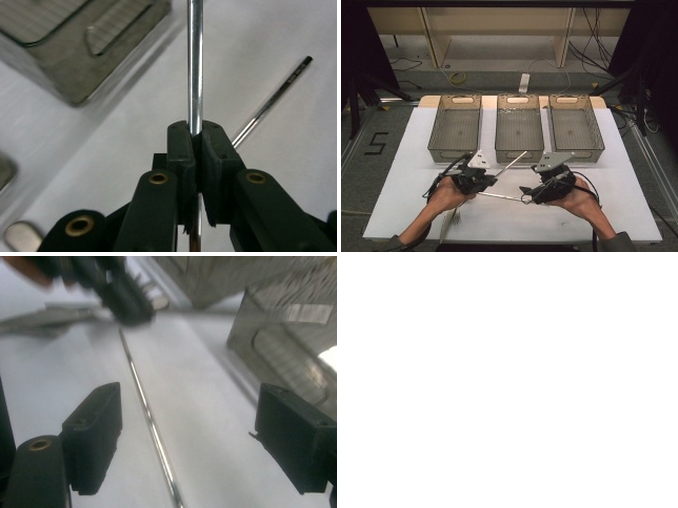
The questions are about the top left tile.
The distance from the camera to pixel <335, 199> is 17.3 cm.
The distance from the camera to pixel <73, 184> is 17.8 cm.
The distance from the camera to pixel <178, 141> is 9.0 cm.
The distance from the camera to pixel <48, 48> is 14.1 cm.
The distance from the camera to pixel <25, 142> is 19.2 cm.
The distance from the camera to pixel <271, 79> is 21.6 cm.
